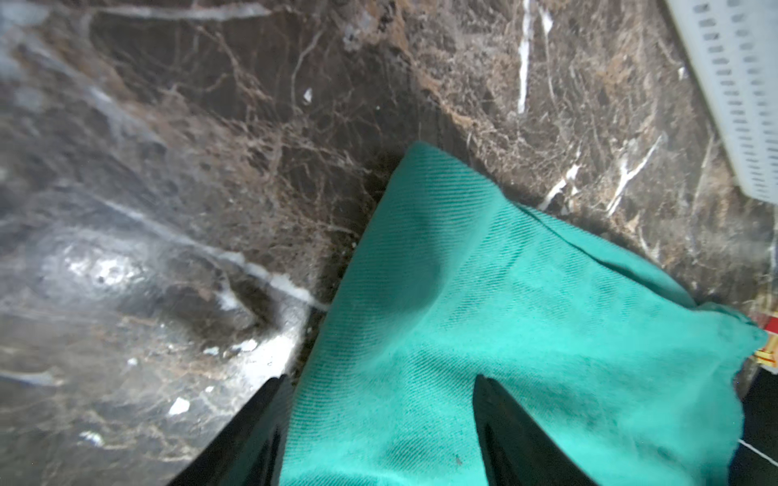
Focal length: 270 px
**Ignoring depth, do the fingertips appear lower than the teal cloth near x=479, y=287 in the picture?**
Yes.

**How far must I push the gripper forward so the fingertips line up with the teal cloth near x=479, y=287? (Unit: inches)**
~2.0 in.

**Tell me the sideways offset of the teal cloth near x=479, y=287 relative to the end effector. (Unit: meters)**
0.049 m to the right.

